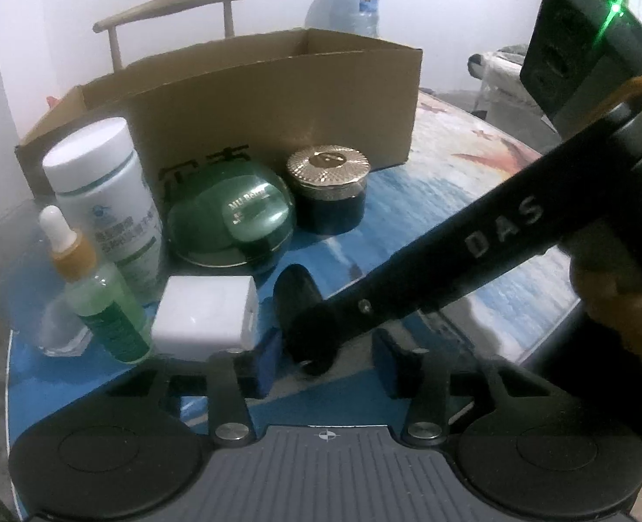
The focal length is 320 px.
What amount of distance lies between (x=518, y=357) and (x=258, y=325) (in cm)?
15.3

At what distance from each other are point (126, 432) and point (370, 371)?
5.06 inches

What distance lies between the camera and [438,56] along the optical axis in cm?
188.6

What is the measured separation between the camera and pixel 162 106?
0.17 metres

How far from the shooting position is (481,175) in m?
0.30

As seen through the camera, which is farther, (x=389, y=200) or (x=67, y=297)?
(x=389, y=200)

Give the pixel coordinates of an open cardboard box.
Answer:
[248,100]

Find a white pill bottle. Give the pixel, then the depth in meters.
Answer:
[107, 199], 0.136 meters

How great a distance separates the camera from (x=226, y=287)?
6.52 inches

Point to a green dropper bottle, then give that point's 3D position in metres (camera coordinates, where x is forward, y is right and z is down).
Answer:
(107,304), at (0.132, -0.103, 0.021)

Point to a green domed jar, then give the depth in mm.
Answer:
[232,217], 167 mm

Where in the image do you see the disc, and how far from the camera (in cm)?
(295, 298), 15.6 cm

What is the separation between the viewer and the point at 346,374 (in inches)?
6.31

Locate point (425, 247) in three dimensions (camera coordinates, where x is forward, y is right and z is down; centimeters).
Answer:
(9.6, 3.2, -0.4)

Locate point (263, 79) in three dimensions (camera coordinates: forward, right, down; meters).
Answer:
(0.187, -0.038, -0.118)

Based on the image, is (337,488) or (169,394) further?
(169,394)

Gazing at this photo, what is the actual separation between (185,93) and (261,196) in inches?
3.27

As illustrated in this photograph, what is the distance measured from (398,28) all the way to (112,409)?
7.367ft

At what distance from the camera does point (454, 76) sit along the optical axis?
6.724ft

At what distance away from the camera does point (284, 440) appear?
60 millimetres

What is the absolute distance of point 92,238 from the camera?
0.14 m

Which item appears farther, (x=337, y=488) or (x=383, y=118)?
(x=383, y=118)

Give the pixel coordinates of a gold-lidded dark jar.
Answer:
[329,187]
